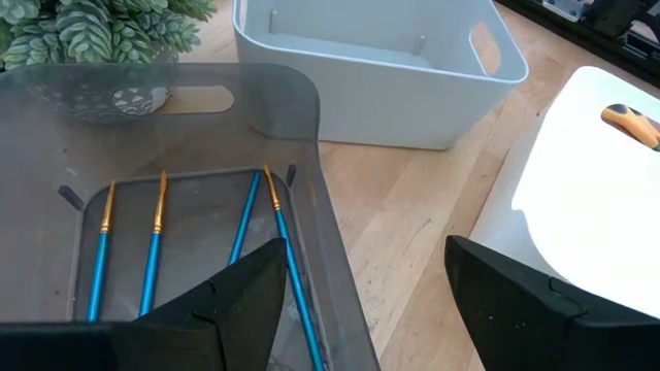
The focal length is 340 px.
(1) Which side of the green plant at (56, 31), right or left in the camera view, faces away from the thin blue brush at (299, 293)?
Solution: Left
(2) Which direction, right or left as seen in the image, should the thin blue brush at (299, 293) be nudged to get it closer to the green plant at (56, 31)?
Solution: Left
